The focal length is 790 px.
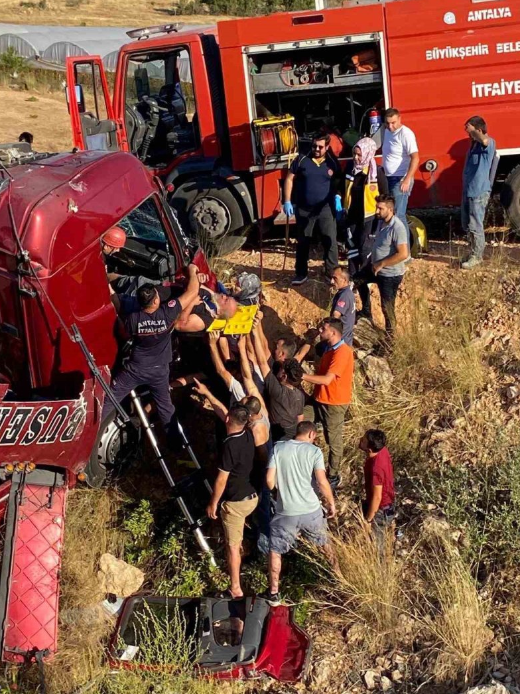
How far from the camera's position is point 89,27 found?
29.9m

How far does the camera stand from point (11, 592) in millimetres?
4925

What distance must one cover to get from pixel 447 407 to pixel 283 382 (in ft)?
5.39

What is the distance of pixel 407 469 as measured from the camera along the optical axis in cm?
622

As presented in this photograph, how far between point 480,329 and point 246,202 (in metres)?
3.00

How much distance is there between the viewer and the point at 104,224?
18.1 feet

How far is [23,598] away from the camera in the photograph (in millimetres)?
4936

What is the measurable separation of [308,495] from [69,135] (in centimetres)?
1383

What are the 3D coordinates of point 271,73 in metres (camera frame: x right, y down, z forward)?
(0.12, -2.92, 8.45)

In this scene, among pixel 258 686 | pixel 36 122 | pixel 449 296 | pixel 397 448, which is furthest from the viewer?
pixel 36 122

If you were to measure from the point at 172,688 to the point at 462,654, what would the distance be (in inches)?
68.4

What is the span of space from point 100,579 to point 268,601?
1.20 m

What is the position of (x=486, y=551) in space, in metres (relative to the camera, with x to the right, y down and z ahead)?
(1.55, 1.40, 5.42)

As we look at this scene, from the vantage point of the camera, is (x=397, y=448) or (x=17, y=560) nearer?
(x=17, y=560)

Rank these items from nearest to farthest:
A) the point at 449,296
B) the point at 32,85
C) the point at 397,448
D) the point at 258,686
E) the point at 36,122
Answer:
1. the point at 258,686
2. the point at 397,448
3. the point at 449,296
4. the point at 36,122
5. the point at 32,85

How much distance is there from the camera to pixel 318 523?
522cm

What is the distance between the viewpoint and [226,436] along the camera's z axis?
17.6ft

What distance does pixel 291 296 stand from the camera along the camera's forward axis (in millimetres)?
7850

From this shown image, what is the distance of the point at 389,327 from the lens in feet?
23.6

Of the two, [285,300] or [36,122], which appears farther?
[36,122]

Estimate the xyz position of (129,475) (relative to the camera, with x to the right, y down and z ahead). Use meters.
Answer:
(-1.10, 1.09, 6.70)

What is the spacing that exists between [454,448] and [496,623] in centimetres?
151
